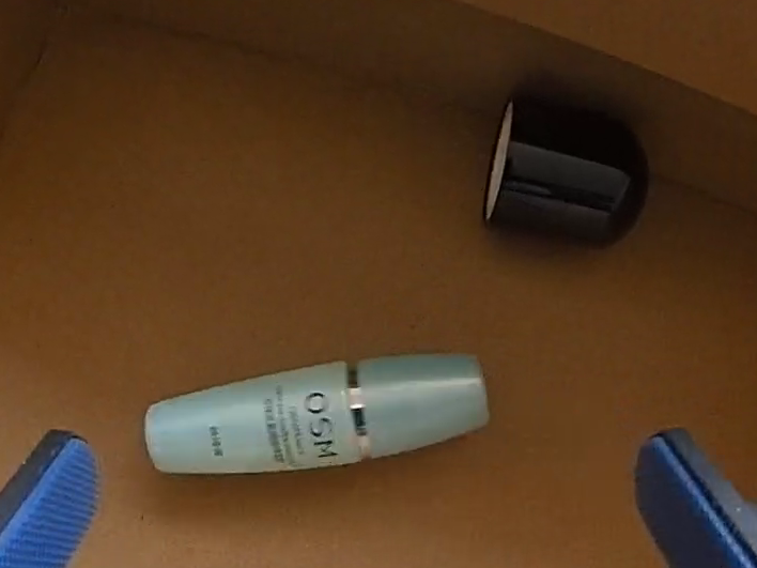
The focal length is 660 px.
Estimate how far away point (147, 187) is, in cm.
19.5
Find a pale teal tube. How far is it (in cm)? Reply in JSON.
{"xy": [326, 414], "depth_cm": 15.5}
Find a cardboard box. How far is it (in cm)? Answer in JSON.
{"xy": [142, 76], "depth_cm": 20.3}
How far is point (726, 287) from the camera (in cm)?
18.6
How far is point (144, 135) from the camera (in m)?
0.199
